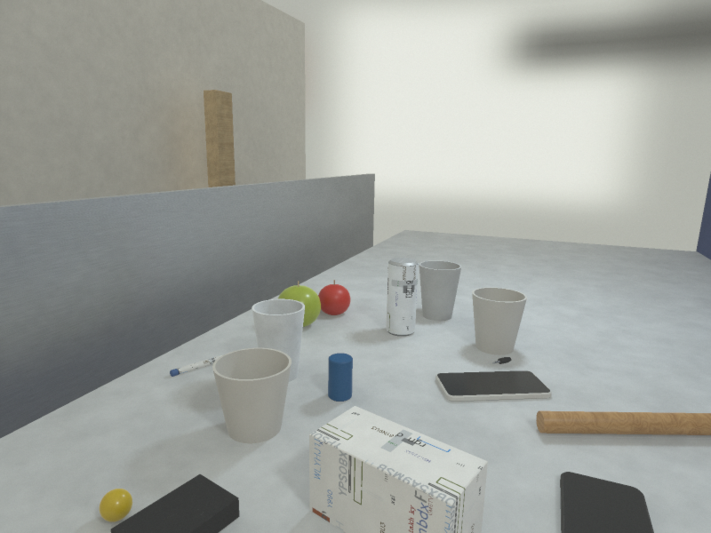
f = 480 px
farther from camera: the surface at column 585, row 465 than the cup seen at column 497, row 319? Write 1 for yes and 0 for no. 0
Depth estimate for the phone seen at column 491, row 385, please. 654 mm.
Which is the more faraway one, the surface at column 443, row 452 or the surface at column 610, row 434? The surface at column 610, row 434.
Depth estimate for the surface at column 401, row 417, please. 586 mm.
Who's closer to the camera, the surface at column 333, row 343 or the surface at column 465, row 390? The surface at column 465, row 390.
